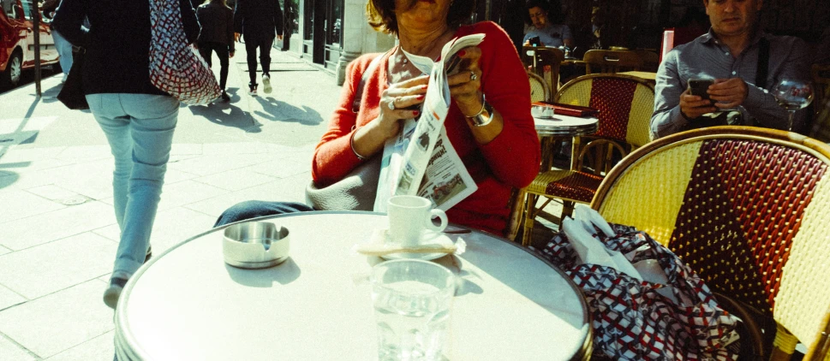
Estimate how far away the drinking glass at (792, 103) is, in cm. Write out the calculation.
Endpoints: (792, 79), (792, 130)
Physical size ≈ 22.2 cm
Apparent size = 130 - 79 = 51 px
Focal length ≈ 570 px
Depth = focal length * physical size / apparent size = 570 * 22.2 / 51 = 248.1 cm
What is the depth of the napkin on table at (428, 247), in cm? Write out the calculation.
Endpoints: (359, 245), (465, 242)
Physical size ≈ 22.7 cm
Apparent size = sqrt((465 - 359)^2 + (245 - 242)^2) = 106 px
Depth = focal length * physical size / apparent size = 570 * 22.7 / 106 = 122.1 cm
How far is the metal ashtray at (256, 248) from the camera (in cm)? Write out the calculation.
Endpoints: (222, 244), (289, 244)
Physical size ≈ 13.7 cm
Apparent size = 289 - 222 = 67 px
Depth = focal length * physical size / apparent size = 570 * 13.7 / 67 = 116.6 cm
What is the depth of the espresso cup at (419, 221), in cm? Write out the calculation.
Endpoints: (388, 220), (447, 220)
Physical size ≈ 12.6 cm
Apparent size = 447 - 388 = 59 px
Depth = focal length * physical size / apparent size = 570 * 12.6 / 59 = 121.7 cm
